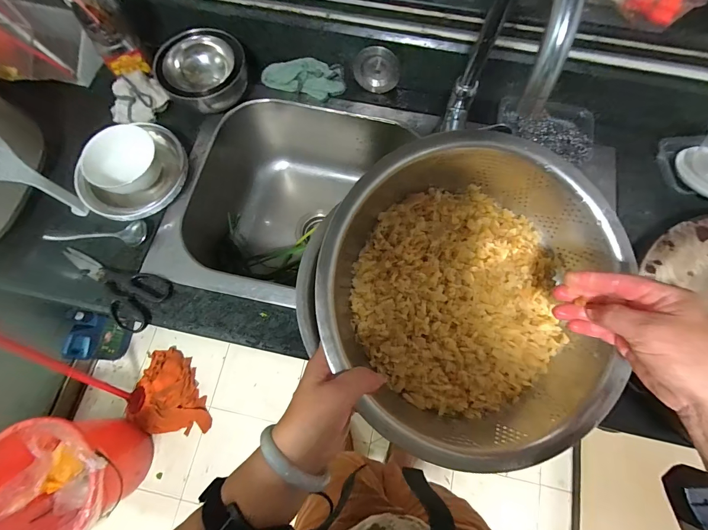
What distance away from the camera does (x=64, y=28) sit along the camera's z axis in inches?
26.21

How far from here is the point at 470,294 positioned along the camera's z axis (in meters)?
0.39

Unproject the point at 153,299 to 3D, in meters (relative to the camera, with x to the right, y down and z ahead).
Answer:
(-0.309, 0.053, 0.511)

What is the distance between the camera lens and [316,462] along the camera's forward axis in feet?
0.91

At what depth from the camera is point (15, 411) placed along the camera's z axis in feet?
3.05

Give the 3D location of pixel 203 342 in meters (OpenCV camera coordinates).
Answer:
(-0.566, 0.290, 1.245)

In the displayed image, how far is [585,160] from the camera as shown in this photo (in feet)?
1.80

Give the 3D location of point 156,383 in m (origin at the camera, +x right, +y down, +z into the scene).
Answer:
(-0.670, 0.403, 1.126)

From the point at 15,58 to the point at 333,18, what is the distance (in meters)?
0.62

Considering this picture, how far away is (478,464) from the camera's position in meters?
0.32

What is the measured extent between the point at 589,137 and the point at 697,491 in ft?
1.77

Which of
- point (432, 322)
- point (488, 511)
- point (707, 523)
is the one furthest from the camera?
point (488, 511)

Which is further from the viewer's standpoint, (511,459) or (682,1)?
(682,1)

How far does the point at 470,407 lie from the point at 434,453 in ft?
0.25

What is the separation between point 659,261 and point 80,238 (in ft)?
2.99

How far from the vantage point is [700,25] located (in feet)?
1.62

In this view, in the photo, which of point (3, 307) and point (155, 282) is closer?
point (155, 282)

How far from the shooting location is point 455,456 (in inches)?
12.65

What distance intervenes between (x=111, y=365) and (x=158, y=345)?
0.497ft

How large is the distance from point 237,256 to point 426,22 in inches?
22.52

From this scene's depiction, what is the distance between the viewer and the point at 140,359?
3.947 feet

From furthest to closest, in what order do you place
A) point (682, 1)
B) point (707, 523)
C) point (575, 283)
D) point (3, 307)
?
point (3, 307), point (682, 1), point (575, 283), point (707, 523)

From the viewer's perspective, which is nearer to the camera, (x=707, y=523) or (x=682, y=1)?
(x=707, y=523)
